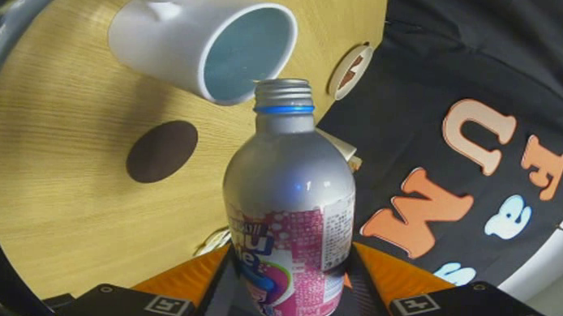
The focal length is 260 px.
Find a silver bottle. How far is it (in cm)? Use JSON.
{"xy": [288, 193], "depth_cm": 10.6}
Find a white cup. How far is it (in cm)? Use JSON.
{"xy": [202, 44], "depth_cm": 11.4}
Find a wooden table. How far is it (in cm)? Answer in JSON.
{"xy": [84, 209], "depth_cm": 19.1}
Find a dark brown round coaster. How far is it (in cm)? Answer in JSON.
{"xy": [161, 151], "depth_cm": 26.2}
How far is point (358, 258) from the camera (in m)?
0.125
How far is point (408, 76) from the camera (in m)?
0.776
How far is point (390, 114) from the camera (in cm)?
78.1
